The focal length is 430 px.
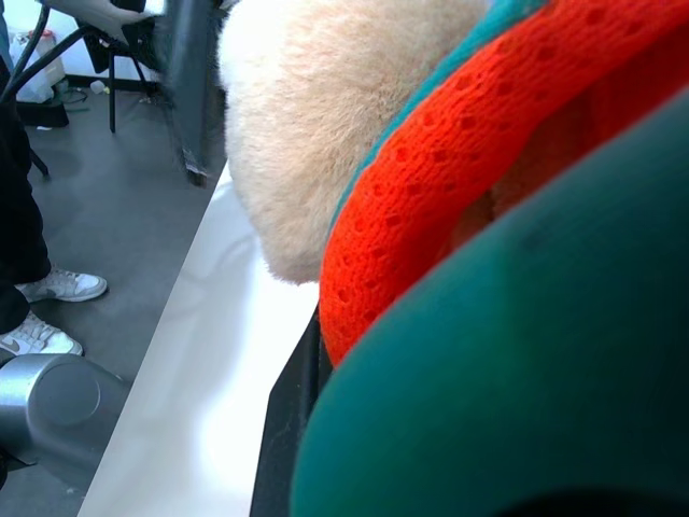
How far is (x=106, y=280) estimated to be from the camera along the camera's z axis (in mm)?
1163

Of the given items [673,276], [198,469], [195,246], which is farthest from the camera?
[195,246]

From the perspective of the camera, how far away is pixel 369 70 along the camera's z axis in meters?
0.069

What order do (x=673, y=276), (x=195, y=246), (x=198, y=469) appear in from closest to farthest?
(x=673, y=276), (x=198, y=469), (x=195, y=246)

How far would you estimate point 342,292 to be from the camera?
65mm

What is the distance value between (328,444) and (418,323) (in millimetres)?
23

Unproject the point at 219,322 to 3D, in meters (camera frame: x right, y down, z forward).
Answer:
(-0.097, 0.052, 0.343)

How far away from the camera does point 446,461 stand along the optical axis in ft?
0.198

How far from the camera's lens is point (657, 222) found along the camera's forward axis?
5.5 cm

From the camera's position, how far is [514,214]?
61 mm

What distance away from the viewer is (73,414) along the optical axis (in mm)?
322

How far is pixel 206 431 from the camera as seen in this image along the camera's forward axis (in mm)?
285

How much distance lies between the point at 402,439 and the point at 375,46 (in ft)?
0.200

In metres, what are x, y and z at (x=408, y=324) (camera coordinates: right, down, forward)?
(0.010, 0.010, 0.063)

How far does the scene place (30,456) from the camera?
310mm

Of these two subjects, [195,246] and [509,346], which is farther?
[195,246]

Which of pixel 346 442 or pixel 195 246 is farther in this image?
pixel 195 246

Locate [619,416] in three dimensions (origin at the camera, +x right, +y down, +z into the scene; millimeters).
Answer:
(39, 22, 58)

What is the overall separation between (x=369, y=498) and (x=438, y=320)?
0.028 metres

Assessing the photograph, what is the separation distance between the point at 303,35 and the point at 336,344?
0.166ft

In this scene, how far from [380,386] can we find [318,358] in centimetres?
1.2
